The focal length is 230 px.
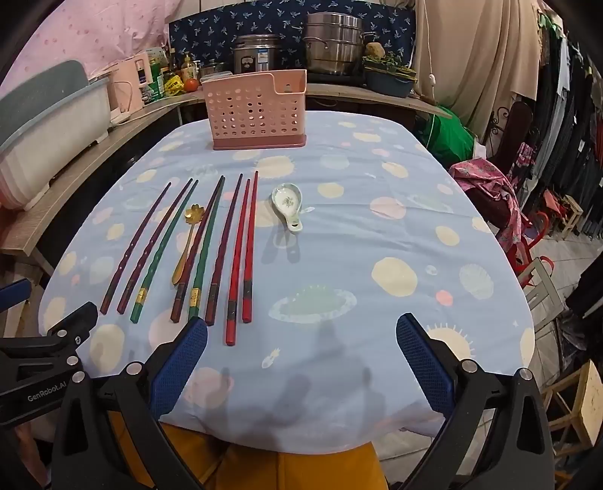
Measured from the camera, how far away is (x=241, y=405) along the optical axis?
0.466 feet

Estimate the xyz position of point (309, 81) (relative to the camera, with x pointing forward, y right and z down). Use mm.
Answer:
(834, 29, -766)

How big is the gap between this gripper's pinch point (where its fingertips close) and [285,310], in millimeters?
70

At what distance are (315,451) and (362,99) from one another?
1.015 metres

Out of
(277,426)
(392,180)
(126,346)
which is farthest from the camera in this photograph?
(392,180)

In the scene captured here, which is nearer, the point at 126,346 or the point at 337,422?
the point at 337,422

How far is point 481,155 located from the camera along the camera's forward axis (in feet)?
2.864

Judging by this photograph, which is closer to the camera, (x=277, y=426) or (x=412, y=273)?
(x=277, y=426)

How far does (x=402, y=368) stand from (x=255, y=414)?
120mm

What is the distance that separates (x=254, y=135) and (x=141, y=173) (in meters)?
0.246

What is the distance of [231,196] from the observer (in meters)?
0.304

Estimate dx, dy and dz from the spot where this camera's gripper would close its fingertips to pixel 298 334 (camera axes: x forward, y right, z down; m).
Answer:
(0.053, -0.005, 0.029)

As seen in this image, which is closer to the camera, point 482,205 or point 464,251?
point 464,251

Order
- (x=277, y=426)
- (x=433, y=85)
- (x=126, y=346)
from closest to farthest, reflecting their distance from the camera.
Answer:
1. (x=277, y=426)
2. (x=126, y=346)
3. (x=433, y=85)

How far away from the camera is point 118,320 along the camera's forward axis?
0.179m

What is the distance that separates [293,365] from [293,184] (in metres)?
0.241

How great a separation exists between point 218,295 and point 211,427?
0.120 m

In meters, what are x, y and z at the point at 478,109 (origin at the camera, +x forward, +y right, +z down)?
(0.911, 1.072, -0.882)

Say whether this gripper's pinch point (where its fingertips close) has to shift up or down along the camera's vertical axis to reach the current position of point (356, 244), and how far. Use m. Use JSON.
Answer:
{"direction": "up", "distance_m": 0.046}

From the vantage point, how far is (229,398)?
0.145 metres

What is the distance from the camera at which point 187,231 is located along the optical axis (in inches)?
10.30

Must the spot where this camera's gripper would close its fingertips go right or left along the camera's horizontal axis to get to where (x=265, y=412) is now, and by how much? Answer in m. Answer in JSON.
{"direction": "left", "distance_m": 0.028}

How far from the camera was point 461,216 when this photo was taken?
0.283 metres

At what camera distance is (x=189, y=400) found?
140mm

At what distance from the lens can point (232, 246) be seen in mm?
244

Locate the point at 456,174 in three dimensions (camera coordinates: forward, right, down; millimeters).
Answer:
(875, 720, -370)
